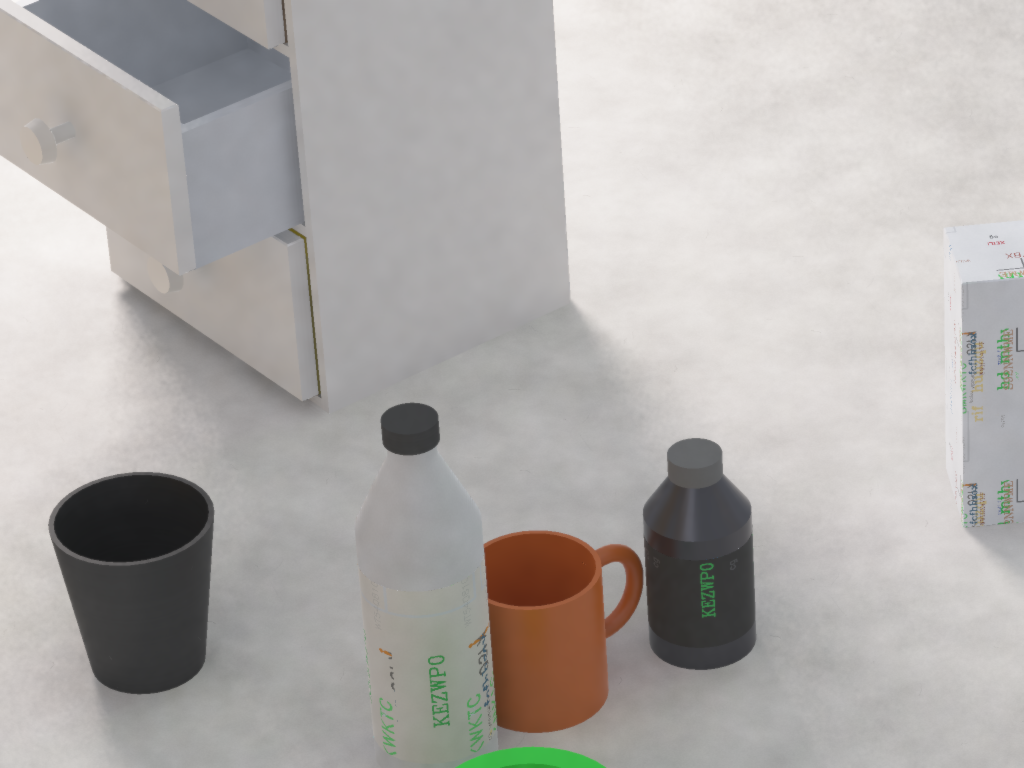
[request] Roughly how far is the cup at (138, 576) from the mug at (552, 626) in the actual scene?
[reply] About 0.23 metres.
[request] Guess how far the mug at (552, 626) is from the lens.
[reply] About 2.54 metres.
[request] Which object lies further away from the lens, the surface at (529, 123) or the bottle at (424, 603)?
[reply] The surface at (529, 123).
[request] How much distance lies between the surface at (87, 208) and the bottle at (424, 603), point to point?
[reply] About 0.45 metres.
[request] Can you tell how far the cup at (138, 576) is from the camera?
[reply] About 2.57 metres.
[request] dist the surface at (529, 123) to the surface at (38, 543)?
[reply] About 0.39 metres.
